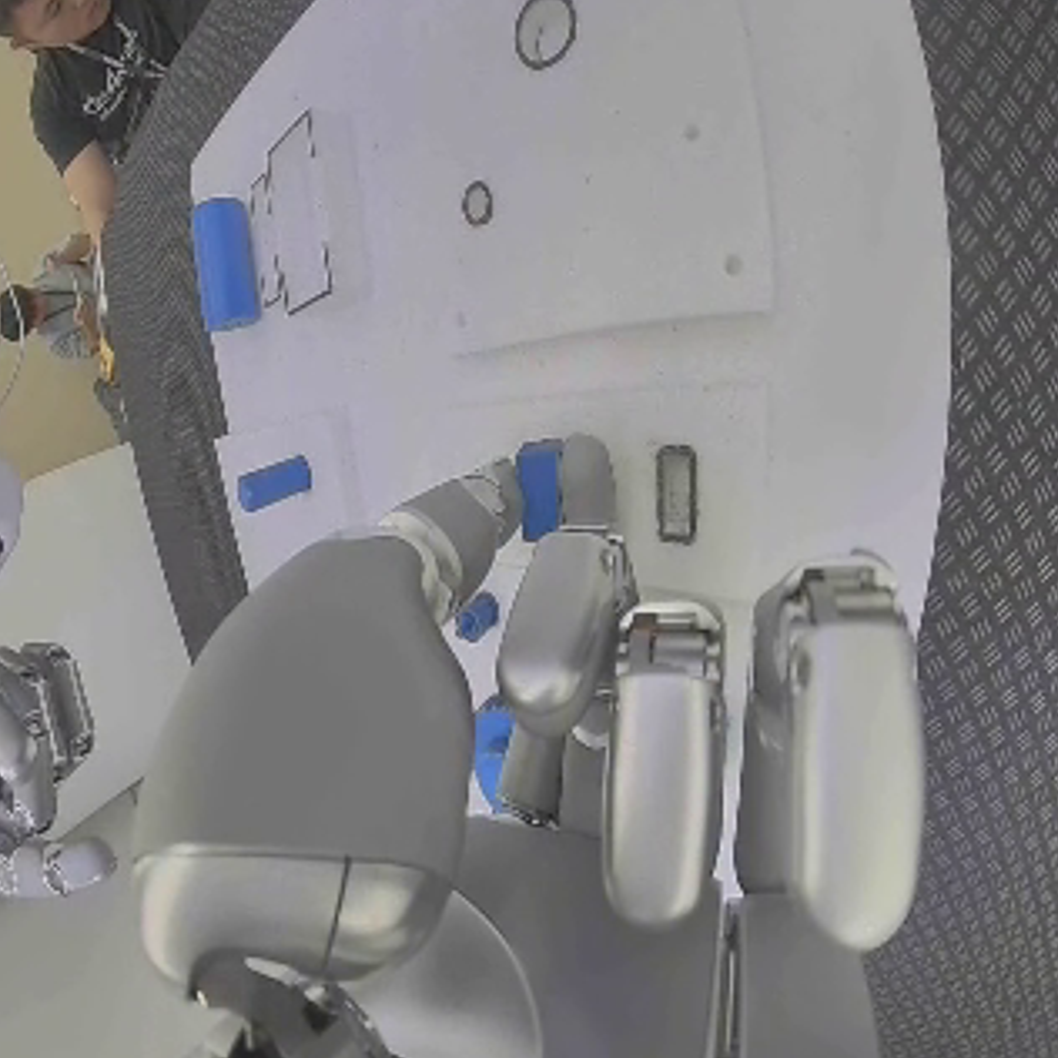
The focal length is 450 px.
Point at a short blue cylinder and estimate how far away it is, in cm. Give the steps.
Location: (222, 232)
Edges: (218, 198), (232, 325)
Span in the image = √((232 − 218)² + (325 − 198)²) = 128 px
Real span ≈ 6.0 cm
Depth = focal length × real span / span in the image = 450 × 6.0 / 128 = 21.1 cm
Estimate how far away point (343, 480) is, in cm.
20.8
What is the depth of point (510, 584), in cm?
17.4
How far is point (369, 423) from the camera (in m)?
0.195
